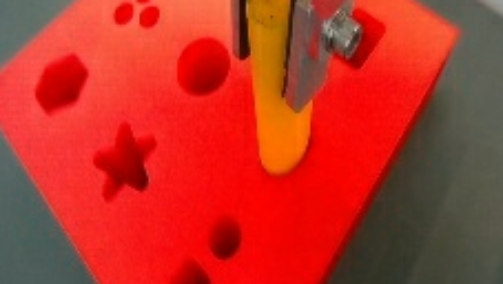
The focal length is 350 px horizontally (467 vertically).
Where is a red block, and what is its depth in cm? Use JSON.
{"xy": [111, 258], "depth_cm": 17.5}
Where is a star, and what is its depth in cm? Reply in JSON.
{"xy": [125, 158], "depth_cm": 21.0}
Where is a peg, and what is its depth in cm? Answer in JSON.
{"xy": [280, 87], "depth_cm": 14.5}
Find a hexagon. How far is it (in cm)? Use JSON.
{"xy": [63, 80], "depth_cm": 23.8}
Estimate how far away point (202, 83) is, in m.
0.251
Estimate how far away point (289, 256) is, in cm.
16.9
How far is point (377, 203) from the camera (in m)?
0.228
